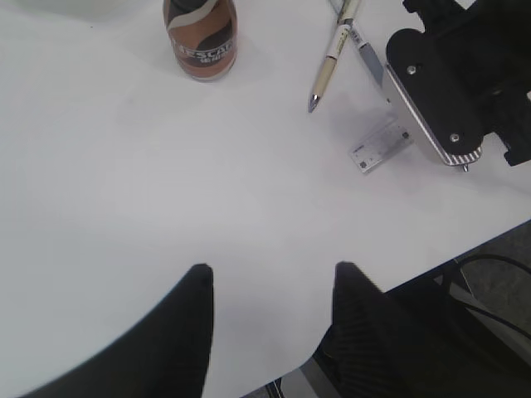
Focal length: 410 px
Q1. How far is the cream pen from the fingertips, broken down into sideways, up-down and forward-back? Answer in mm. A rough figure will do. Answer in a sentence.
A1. It's 59 mm right, 45 mm up and 309 mm forward.

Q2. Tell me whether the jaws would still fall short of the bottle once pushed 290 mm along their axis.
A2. no

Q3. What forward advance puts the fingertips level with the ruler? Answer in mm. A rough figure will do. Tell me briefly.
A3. 287 mm ahead.

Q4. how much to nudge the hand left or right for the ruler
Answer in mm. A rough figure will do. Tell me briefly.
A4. 109 mm right, more or less.

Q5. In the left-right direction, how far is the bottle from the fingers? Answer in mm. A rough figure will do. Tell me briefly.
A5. 54 mm left to line up with the bottle.

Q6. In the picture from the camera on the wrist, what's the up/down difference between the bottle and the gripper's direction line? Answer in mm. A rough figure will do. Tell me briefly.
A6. 66 mm up.

